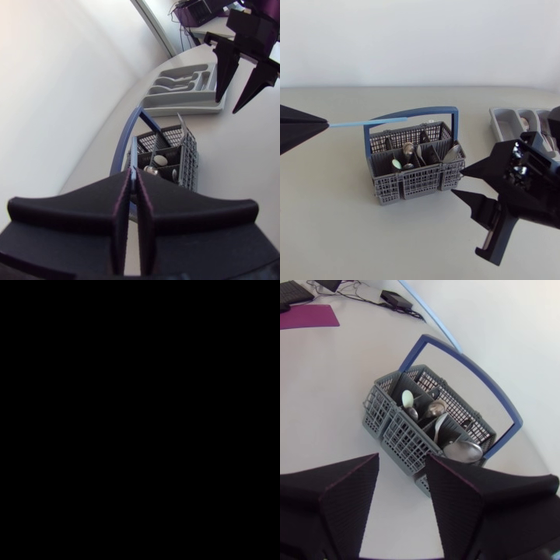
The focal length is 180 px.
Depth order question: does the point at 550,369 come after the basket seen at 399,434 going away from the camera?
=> yep
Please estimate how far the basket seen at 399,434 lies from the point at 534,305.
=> Approximately 29.3 inches.
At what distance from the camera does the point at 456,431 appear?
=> I'd estimate 12.1 inches.
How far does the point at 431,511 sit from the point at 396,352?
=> Looks like 20.0 inches.
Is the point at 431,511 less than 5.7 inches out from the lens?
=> nope
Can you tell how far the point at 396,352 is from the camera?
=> I'd estimate 23.0 inches.
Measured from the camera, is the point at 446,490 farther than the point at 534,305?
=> nope
